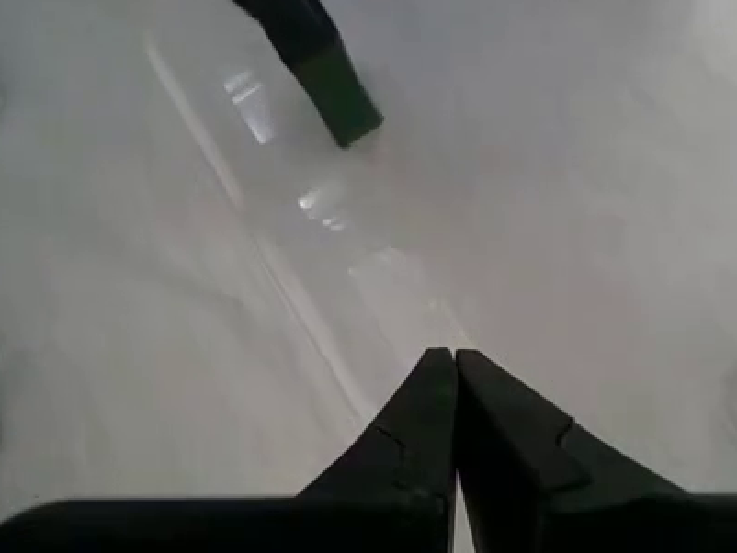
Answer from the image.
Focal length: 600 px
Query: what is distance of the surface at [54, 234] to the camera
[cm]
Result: approximately 40.3 cm
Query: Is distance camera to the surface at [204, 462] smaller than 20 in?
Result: yes
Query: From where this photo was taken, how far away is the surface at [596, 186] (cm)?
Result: approximately 29.9 cm
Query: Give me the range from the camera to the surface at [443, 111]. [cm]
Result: approximately 34.3 cm
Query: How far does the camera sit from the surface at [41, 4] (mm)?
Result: approximately 499 mm
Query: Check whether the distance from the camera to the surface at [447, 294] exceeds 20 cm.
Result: yes
